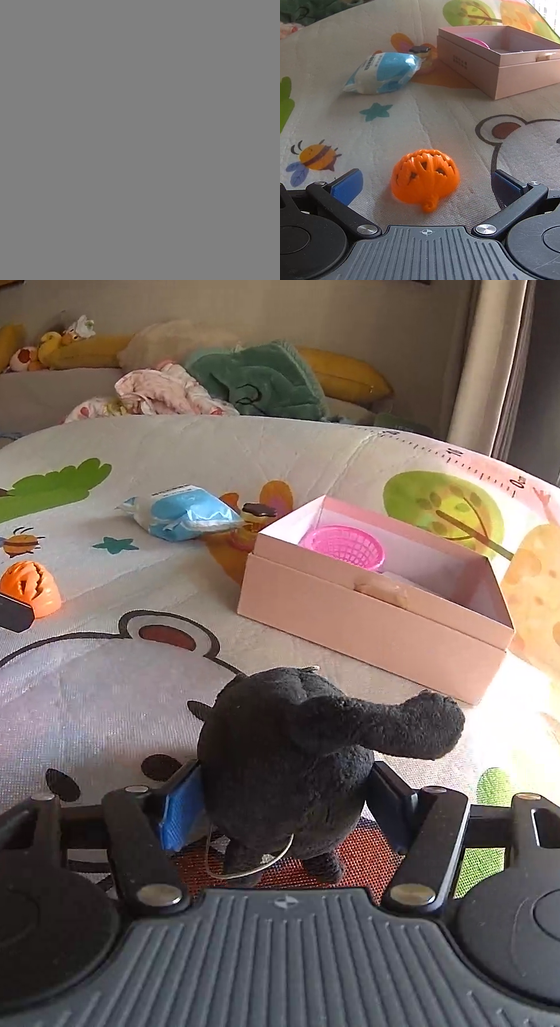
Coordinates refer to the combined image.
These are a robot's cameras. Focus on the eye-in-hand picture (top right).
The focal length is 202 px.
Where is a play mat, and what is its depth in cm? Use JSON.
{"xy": [452, 111], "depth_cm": 26.1}
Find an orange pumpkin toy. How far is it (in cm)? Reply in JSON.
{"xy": [425, 178], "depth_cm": 14.8}
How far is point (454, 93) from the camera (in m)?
0.30
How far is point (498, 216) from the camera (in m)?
0.07
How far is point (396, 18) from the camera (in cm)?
42.1
